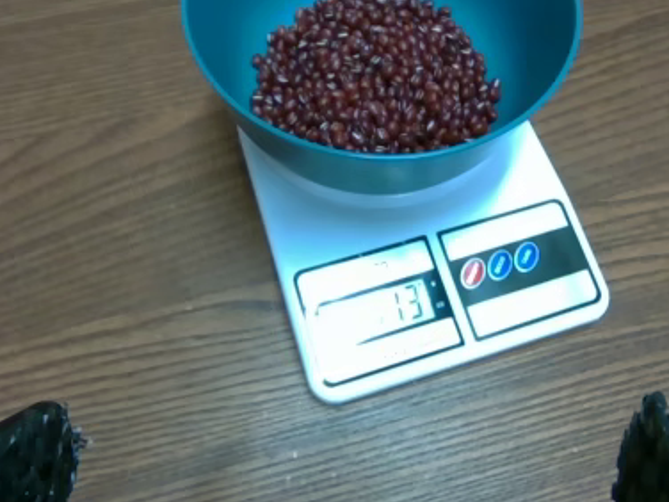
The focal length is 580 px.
The surface at 648,9 and the surface at 452,251: which of them is farther from the lens?
the surface at 648,9
Let me check the distance from the surface at 13,335 to the surface at 338,346. Roughly is fine.
6 inches
What's the straight distance from the surface at 648,9 over to the surface at 214,339? Roughly is fine.
14 inches
How far away does the surface at 338,346 sit from the point where this was shot? Roughly is fine.
10 inches
Report the depth value at the surface at 139,481. Roughly is fine.
10 inches
What's the range from the camera to the surface at 518,408? Roughly is fine.
11 inches
distance camera the surface at 214,339
Roughly is fine.
11 inches
